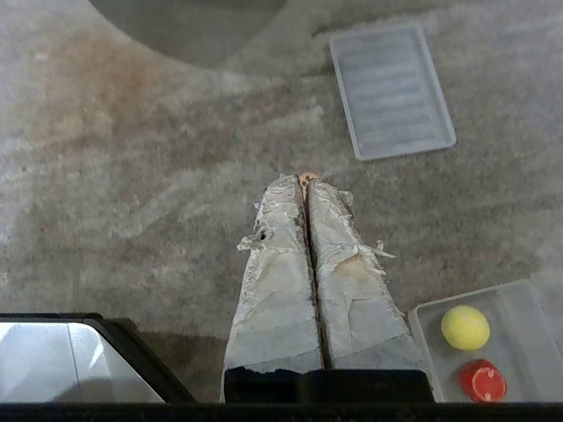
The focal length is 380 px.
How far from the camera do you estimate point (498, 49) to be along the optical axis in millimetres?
740

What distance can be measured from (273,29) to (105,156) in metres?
0.42

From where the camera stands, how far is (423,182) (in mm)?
672

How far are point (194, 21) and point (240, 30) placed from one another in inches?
4.02

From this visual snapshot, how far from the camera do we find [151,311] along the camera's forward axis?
63.0 centimetres

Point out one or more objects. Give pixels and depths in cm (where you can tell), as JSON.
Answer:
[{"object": "clear box", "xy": [533, 316]}, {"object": "red die", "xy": [482, 381], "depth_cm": 53.9}, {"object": "ribbed lid", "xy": [391, 91], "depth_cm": 71.9}, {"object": "rug", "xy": [128, 206], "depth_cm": 68.0}]

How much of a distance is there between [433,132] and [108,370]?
63.1cm

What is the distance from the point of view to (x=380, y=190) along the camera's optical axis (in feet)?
2.20

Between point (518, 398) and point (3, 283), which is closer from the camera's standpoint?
point (518, 398)

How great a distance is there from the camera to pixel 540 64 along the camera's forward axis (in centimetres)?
72.9

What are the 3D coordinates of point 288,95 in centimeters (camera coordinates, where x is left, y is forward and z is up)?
(-1.2, 72.6, 22.2)

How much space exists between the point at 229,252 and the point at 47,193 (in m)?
0.37

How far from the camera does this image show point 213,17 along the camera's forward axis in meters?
0.78

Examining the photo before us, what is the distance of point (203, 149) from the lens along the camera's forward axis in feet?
2.31

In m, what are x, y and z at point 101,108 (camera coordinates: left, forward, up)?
(0.359, 0.734, 0.204)

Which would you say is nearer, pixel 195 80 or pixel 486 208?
pixel 486 208

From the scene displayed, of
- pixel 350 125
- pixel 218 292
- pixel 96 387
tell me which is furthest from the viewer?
pixel 350 125

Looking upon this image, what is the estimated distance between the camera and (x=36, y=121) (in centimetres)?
73.2
